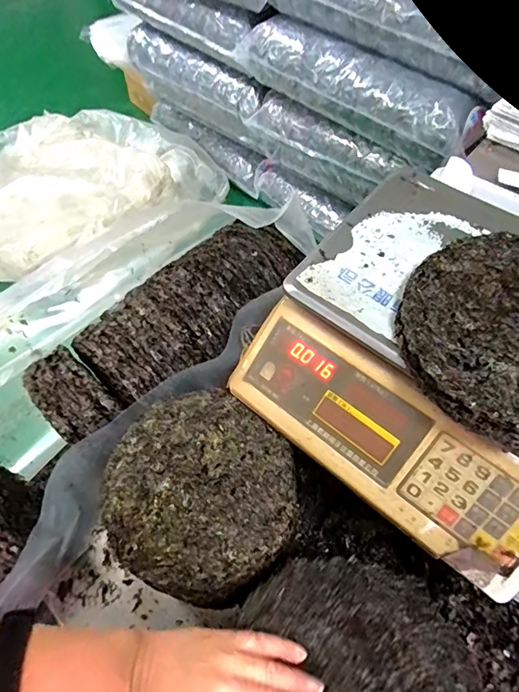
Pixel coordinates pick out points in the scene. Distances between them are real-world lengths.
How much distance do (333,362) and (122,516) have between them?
10.18 inches

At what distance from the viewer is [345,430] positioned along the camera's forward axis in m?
0.42

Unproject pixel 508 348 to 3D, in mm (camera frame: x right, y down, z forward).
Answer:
(211, 2, 359)

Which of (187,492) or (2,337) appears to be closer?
(187,492)

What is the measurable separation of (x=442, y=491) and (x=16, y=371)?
54.5 centimetres

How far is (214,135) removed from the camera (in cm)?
182.8

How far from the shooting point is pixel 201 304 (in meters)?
0.57

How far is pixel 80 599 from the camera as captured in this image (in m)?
0.53

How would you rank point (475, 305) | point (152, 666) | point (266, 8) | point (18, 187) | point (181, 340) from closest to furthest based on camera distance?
1. point (152, 666)
2. point (475, 305)
3. point (181, 340)
4. point (266, 8)
5. point (18, 187)

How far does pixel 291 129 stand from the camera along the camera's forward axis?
1.36 meters

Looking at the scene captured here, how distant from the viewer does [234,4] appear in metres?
1.22

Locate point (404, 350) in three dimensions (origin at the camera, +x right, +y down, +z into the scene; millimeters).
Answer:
(127, 4, 370)

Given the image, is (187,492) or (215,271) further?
(215,271)

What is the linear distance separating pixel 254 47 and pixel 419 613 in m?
1.43

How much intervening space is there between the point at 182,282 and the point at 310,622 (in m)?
0.42

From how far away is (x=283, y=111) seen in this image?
1.36 meters

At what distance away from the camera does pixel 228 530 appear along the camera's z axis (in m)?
0.41

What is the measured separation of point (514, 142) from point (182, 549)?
3.473 ft

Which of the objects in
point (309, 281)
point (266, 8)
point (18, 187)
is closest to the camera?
point (309, 281)

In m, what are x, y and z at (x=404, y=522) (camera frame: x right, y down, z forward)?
(0.136, 0.165, 0.397)

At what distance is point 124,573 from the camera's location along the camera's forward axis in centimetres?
55.0

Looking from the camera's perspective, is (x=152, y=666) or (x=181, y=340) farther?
(x=181, y=340)

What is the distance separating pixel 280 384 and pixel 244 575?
7.31 inches
